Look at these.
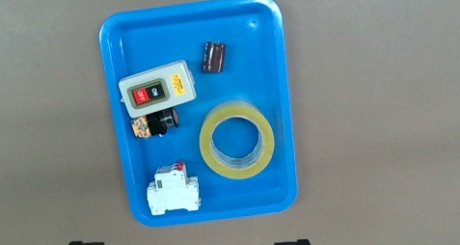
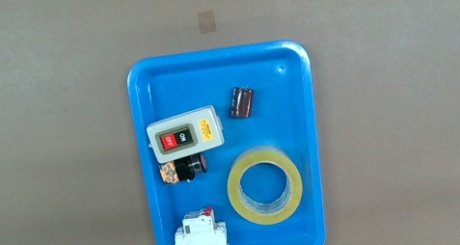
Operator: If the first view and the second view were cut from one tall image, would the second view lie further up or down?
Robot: up
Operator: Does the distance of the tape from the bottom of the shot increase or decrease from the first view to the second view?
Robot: decrease
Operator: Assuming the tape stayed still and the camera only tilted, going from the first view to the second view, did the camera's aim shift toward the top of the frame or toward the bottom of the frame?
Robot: toward the top of the frame
